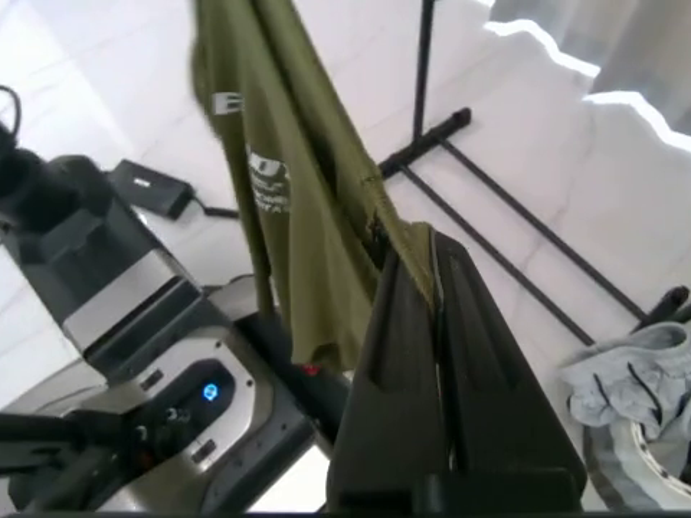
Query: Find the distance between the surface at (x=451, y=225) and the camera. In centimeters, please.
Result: 116.6 centimeters
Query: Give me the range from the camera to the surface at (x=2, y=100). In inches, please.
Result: 55.6 inches
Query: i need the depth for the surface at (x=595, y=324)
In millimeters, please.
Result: 1026 millimeters
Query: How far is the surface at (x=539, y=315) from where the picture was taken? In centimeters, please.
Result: 104.5 centimeters
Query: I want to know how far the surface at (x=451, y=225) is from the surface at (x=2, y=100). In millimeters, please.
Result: 1328 millimeters
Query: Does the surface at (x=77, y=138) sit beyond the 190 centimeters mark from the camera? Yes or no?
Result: no
